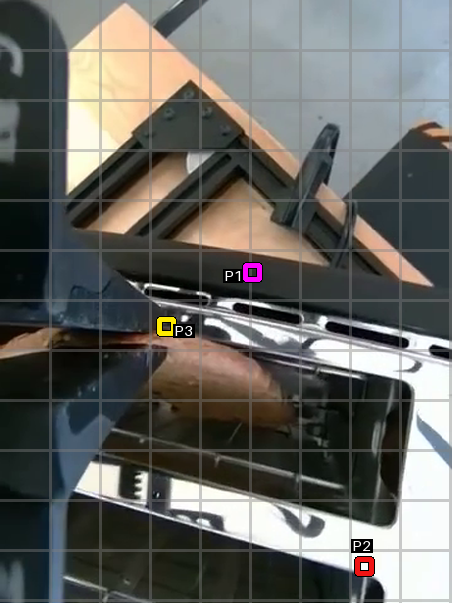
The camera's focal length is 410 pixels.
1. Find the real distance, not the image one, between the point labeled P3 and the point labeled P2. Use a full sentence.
From the point labeled P3 to the point labeled P2 it is 76mm.
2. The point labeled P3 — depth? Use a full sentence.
From where the picture was taken, the point labeled P3 is about 110mm away.
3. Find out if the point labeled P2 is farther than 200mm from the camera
Nope.
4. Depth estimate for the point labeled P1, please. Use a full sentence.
The camera sees the point labeled P1 at a depth of 115mm.
